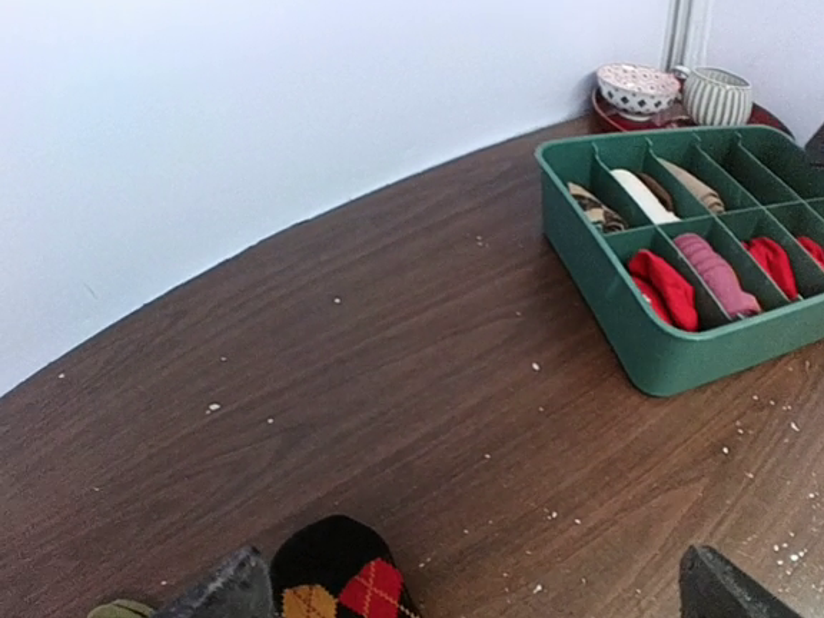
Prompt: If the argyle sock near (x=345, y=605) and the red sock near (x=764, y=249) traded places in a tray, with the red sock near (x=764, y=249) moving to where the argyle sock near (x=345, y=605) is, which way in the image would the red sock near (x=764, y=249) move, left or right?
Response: left

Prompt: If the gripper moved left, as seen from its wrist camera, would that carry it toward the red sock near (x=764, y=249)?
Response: no

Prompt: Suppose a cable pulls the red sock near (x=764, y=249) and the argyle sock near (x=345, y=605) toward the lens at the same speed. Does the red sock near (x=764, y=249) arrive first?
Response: no

